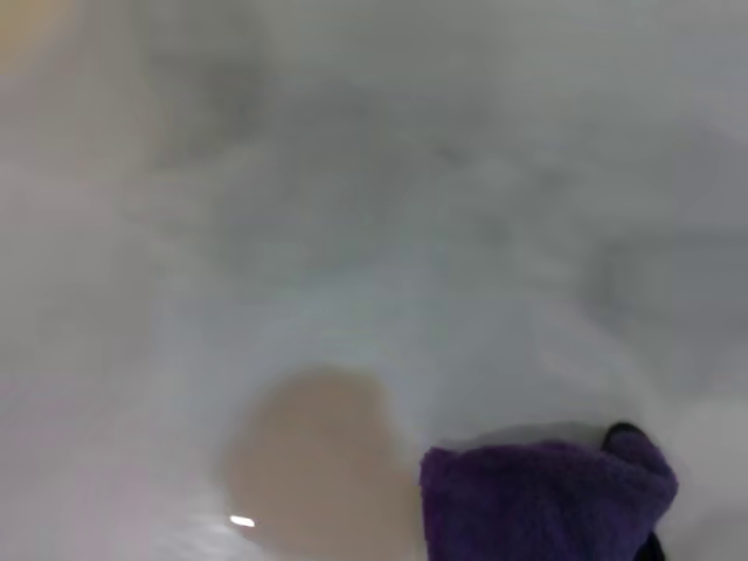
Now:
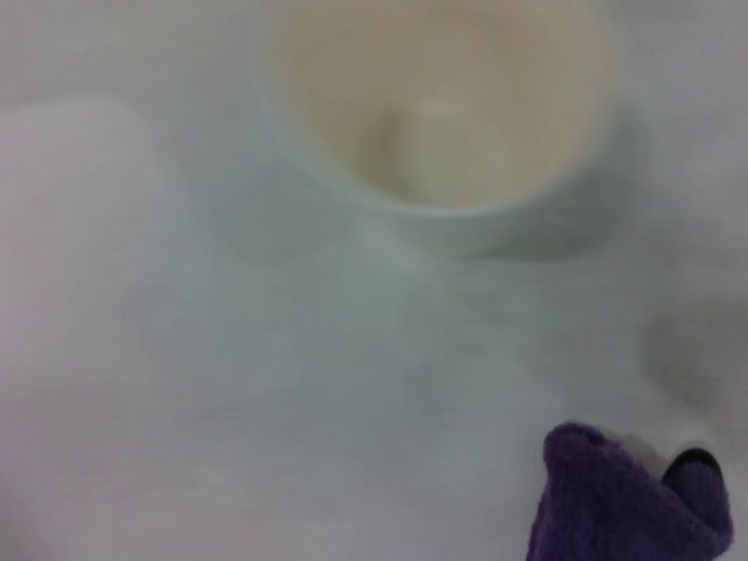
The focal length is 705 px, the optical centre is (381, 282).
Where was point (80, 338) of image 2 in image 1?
out of view
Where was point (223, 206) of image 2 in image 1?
out of view
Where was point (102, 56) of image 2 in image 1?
out of view
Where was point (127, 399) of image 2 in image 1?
out of view
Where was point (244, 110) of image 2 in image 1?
out of view
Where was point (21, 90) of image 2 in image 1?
out of view
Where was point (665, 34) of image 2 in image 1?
out of view
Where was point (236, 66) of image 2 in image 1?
out of view
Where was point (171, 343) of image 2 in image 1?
out of view
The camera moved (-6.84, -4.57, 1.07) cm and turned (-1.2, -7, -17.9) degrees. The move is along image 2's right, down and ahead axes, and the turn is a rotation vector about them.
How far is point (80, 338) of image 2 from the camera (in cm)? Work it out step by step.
Same point in image 1: out of view, so can't triangulate
Depth ≈ 23.5 cm
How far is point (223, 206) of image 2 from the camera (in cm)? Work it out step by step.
Same point in image 1: out of view, so can't triangulate
Depth ≈ 24.1 cm
